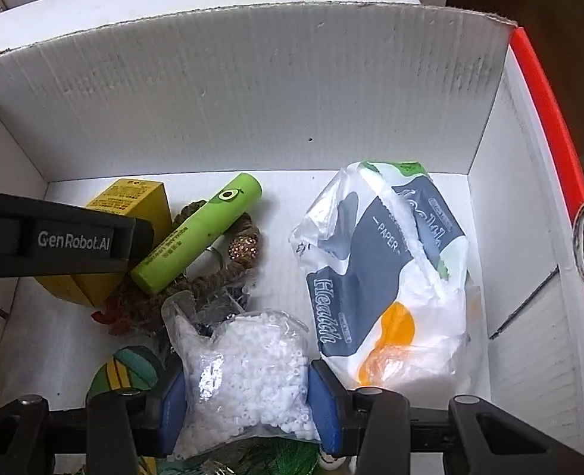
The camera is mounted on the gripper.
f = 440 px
From where the picture was taken, the surface at (x=29, y=458) is about 58 mm away.
The camera depth at the surface at (x=355, y=359) is 162 mm.
The distance between the camera and the surface at (x=322, y=92) comes out to 209 mm.
The range from the camera to the surface at (x=133, y=289) is 201 mm.
The z-distance from the camera to the surface at (x=455, y=257) is 149 mm.
The surface at (x=4, y=341) has a depth from the camera of 218 mm.
